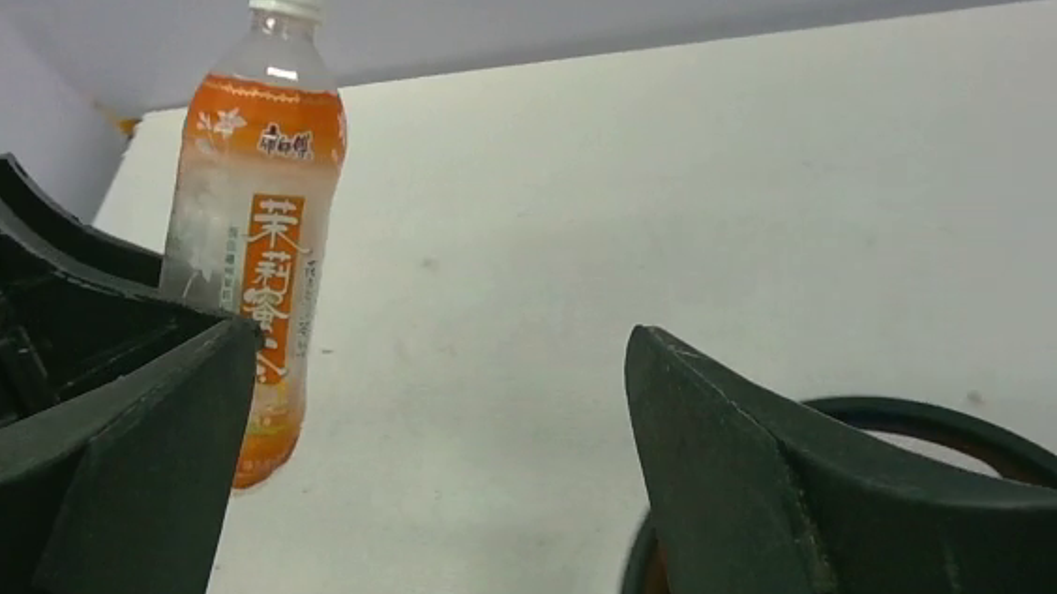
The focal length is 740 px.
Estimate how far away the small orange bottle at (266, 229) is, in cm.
29.1
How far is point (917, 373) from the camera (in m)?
0.52
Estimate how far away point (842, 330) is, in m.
0.55
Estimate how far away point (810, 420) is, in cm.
9.3
